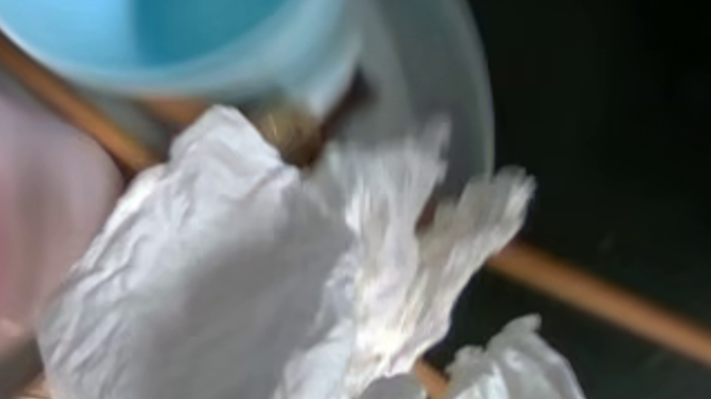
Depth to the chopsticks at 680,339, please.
Depth: 210 millimetres.
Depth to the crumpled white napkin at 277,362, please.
Depth: 116 millimetres.
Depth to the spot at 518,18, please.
Depth: 213 millimetres.
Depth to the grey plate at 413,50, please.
Depth: 207 millimetres.
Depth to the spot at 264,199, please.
Depth: 140 millimetres.
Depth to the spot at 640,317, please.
Depth: 211 millimetres.
